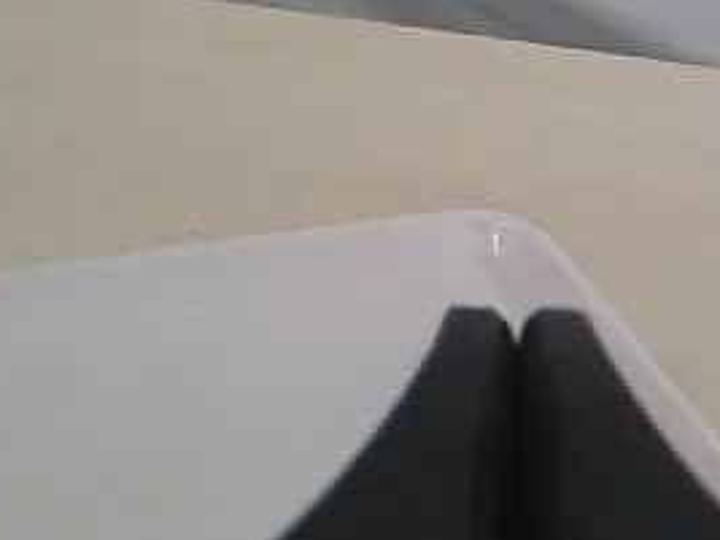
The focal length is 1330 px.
[INFO] can see the tray: Yes
